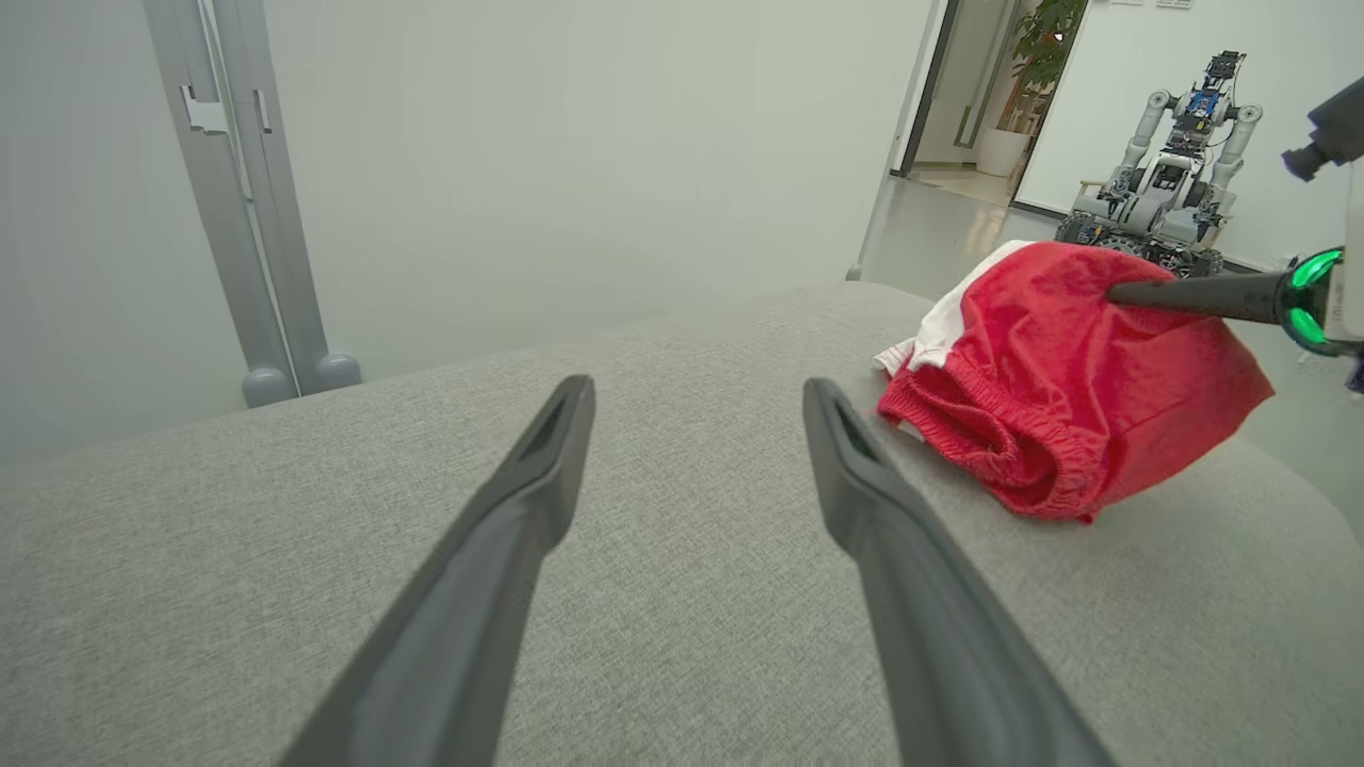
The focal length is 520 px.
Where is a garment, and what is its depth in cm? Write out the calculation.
Pixel: (1054, 385)
Edges: (968, 274), (1156, 483)
Apparent size = √((1156 - 968)² + (483 - 274)²) = 281 px
Physical size ≈ 15.3 cm
Depth = focal length · physical size / apparent size = 520 · 15.3 / 281 = 28.3 cm
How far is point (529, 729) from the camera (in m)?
0.15
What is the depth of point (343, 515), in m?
0.22
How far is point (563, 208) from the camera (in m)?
0.65
